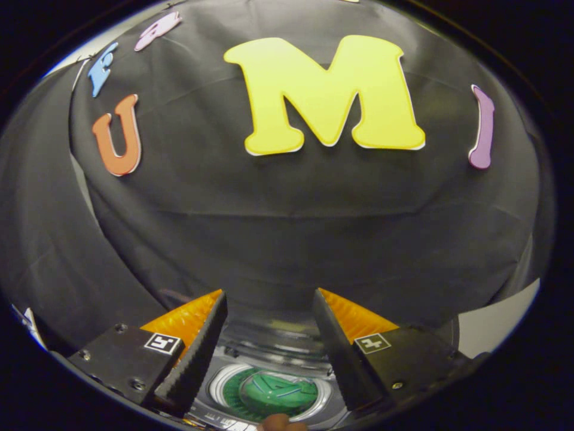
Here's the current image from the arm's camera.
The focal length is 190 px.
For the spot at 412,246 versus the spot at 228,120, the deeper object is the spot at 412,246.
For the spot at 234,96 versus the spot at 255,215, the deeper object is the spot at 255,215.
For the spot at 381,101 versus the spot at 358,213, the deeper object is the spot at 358,213.
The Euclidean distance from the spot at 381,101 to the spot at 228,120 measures 32.7 cm.
